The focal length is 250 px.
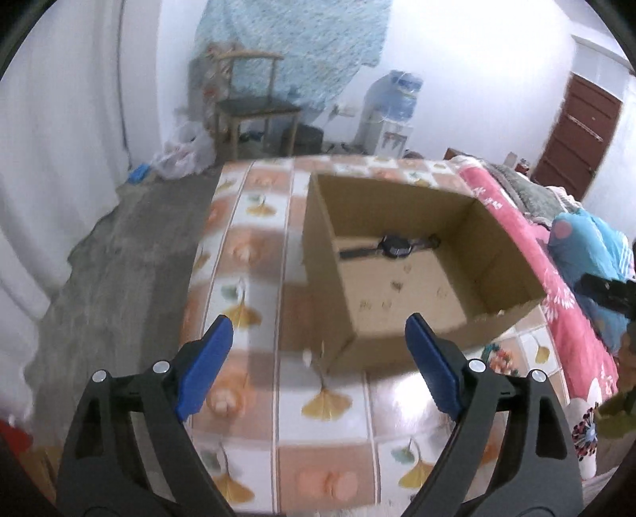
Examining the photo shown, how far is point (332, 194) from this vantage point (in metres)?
0.319

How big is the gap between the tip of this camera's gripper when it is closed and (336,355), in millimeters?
77

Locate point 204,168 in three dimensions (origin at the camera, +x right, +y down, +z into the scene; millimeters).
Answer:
(-669, -491, 1235)

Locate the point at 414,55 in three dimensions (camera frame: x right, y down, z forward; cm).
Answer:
(70.3, -147.0, 127.0)

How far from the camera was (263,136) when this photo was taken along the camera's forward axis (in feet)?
4.850

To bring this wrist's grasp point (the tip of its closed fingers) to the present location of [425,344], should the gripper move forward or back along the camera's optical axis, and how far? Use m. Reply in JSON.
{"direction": "back", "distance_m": 0.045}

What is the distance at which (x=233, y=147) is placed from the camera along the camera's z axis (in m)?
1.047

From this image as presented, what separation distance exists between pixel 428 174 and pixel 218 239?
55.9 centimetres

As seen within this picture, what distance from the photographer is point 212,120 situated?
1.310 metres

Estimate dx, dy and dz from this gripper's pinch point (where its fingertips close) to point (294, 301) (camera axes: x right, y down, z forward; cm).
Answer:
(-3.1, 2.3, 16.1)

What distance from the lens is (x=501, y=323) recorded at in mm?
221

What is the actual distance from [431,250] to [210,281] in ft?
1.178

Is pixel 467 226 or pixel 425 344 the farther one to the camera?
pixel 467 226

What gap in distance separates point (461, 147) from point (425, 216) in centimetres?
207.4

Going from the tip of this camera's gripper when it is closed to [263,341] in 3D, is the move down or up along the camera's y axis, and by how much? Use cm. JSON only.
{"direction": "down", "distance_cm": 6.1}

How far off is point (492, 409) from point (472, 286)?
14.91 inches

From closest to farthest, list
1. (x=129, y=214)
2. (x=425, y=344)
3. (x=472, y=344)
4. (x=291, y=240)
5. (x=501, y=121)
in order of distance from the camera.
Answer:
(x=425, y=344), (x=472, y=344), (x=291, y=240), (x=129, y=214), (x=501, y=121)

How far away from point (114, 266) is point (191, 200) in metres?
0.501

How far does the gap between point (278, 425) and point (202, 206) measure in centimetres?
108.2

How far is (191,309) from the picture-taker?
265mm

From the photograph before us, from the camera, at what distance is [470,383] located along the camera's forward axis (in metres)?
0.061

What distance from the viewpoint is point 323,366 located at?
228 millimetres

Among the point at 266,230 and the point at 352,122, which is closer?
the point at 266,230

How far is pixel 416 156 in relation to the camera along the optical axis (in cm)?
186.9

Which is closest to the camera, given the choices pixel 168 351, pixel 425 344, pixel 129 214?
pixel 425 344

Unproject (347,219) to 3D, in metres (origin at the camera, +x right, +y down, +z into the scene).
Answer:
(0.040, -0.050, 0.355)

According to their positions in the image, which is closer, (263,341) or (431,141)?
(263,341)
